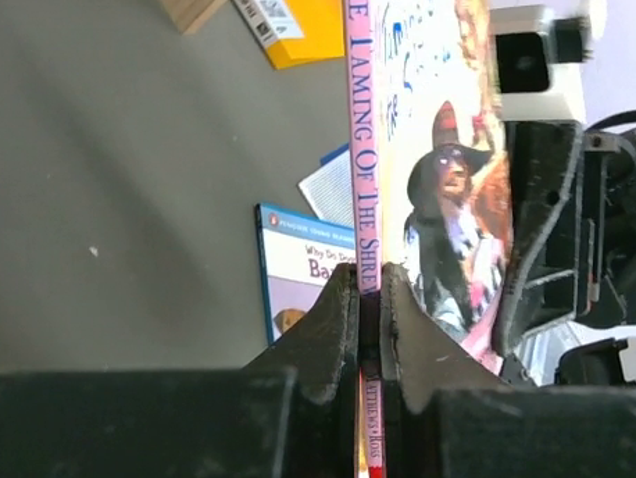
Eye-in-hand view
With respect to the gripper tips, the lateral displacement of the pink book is 1.9 centimetres right.
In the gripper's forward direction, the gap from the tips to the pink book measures 4.3 centimetres.
